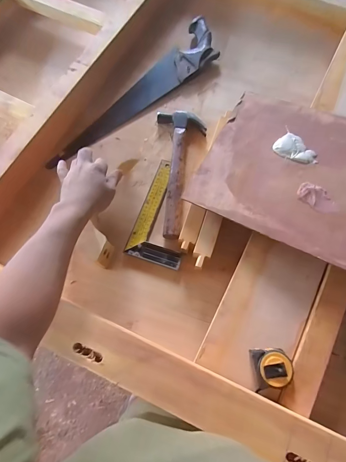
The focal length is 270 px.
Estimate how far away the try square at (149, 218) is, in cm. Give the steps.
Edges: (169, 162), (138, 258)
Physical size ≈ 23.3 cm
Apparent size = √((169 - 138)² + (258 - 162)²) = 101 px
Depth = focal length · physical size / apparent size = 270 · 23.3 / 101 = 62.3 cm
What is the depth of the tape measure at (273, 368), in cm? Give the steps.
Edges: (251, 369), (293, 369)
Physical size ≈ 7.0 cm
Apparent size = 293 - 251 = 42 px
Depth = focal length · physical size / apparent size = 270 · 7.0 / 42 = 45.0 cm
